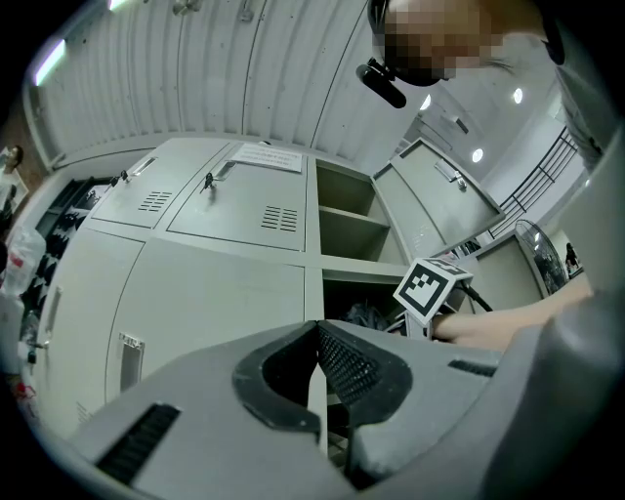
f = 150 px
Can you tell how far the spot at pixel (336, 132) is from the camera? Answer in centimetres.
Approximately 127.6 centimetres.
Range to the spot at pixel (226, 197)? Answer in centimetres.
It's about 28.3 centimetres away.
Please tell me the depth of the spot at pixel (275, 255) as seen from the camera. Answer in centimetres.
I'd estimate 24.2 centimetres.
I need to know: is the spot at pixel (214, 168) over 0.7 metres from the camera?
No.
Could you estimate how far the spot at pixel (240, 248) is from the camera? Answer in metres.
Estimated at 0.230 metres.
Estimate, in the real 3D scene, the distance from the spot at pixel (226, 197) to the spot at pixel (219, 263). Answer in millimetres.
About 162 millimetres.
